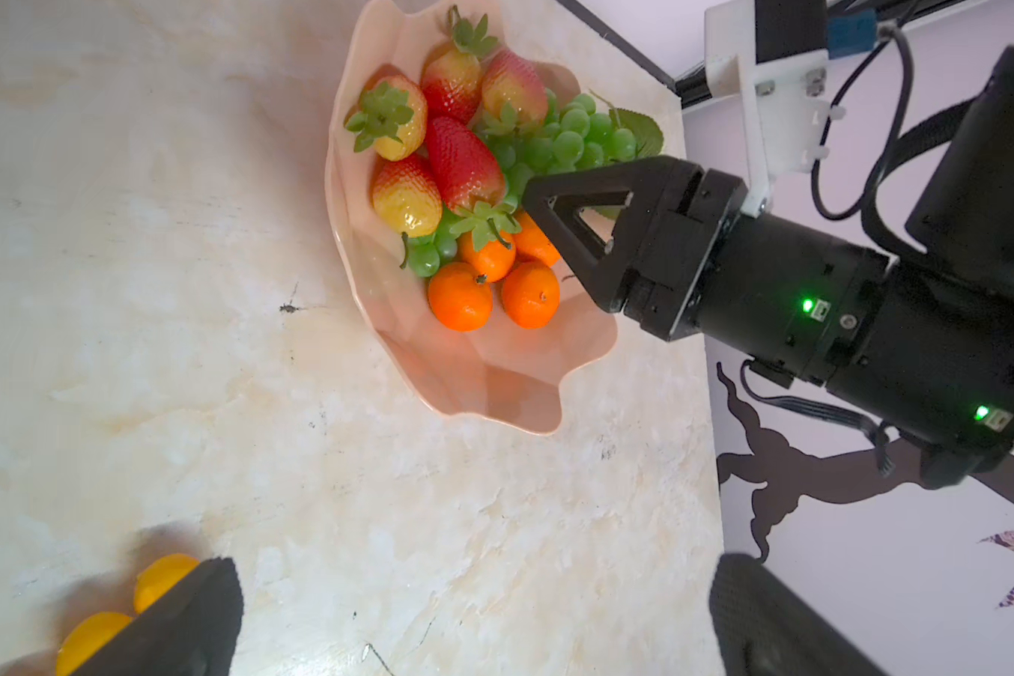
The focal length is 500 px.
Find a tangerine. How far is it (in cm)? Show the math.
Position in the image: (461, 299)
Edge pixels: (436, 273), (485, 322)
Apparent size = sqrt((485 - 436)**2 + (322 - 273)**2) = 69 px
Actual size ~ 4.1 cm
Distance from the camera = focal length * actual size / apparent size = 500 * 4.1 / 69 = 29.7 cm
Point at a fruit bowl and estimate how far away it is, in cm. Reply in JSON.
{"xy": [491, 371], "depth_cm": 32.3}
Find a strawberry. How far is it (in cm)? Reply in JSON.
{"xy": [451, 72], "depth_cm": 29.2}
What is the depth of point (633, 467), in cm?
50.3
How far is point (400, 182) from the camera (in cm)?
27.3
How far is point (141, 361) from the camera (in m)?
0.213
